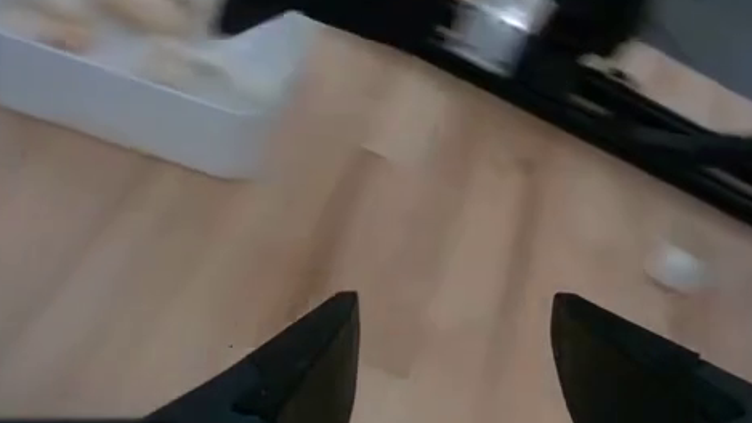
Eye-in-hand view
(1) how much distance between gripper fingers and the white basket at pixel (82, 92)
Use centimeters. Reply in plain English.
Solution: roughly 27.9 cm
